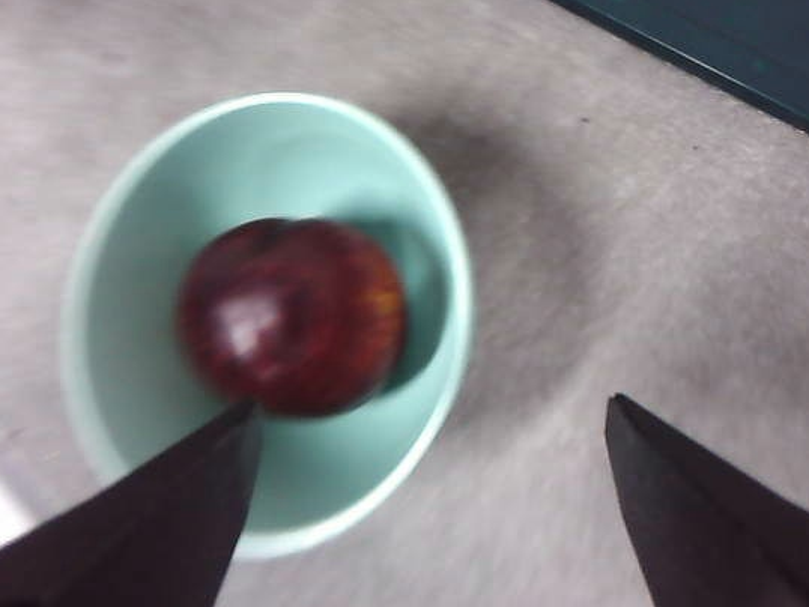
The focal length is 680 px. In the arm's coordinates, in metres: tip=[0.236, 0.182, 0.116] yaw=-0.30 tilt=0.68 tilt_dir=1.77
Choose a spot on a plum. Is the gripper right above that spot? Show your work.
Plum: at (293, 314)
Going straight down, the gripper lands at: (541, 413)
Error right in the picture: about -0.051 m
Error up in the picture: about 0.024 m
Picture right, in the arm's axes = (cos(yaw), sin(yaw)) = (cos(-0.30), sin(-0.30)) = (0.955, -0.296)
Picture up, in the arm's axes = (-sin(yaw), cos(yaw)) = (0.296, 0.955)
Move = error right * picture right + error up * picture up = -0.051 * (0.955, -0.296) + 0.024 * (0.296, 0.955) = (-0.042, 0.038) m
New position = tip + move = (0.236, 0.182) + (-0.042, 0.038) = (0.194, 0.220) m
Distance to move = sqrt((-0.042)^2 + 0.038^2) = 0.057 m
Lined up (within 0.02 m)? 0.057 >= 0.02, so no
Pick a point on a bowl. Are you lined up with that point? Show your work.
Bowl: at (137, 214)
Going straight down, the gripper lands at: (541, 413)
Error right in the picture: about -0.102 m
Error up in the picture: about 0.054 m
Picture right, in the arm's axes = (cos(yaw), sin(yaw)) = (cos(-0.30), sin(-0.30)) = (0.955, -0.296)
Picture up, in the arm's axes = (-sin(yaw), cos(yaw)) = (0.296, 0.955)
Move = error right * picture right + error up * picture up = -0.102 * (0.955, -0.296) + 0.054 * (0.296, 0.955) = (-0.081, 0.082) m
New position = tip + move = (0.236, 0.182) + (-0.081, 0.082) = (0.155, 0.264) m
Distance to move = sqrt((-0.081)^2 + 0.082^2) = 0.115 m
Lined up (within 0.02 m)? 0.115 >= 0.02, so no
